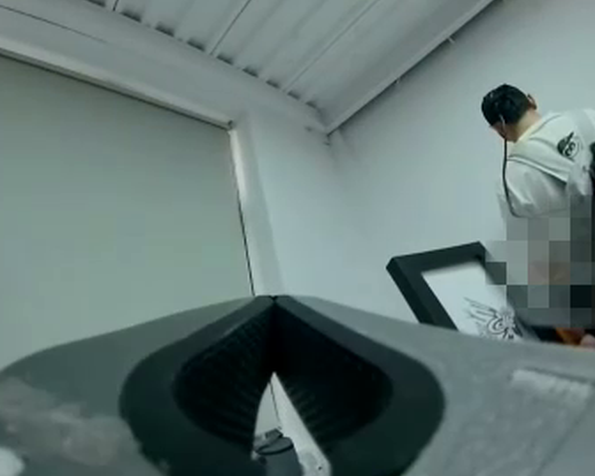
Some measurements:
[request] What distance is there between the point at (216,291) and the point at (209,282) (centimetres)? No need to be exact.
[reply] roughly 6 centimetres
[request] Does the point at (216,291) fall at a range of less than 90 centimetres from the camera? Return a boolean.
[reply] false
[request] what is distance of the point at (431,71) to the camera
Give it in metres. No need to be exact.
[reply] roughly 1.71 metres
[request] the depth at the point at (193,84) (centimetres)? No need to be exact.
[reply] roughly 144 centimetres
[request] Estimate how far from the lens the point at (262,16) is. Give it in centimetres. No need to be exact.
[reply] roughly 124 centimetres
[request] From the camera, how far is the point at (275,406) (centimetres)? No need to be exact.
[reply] roughly 131 centimetres
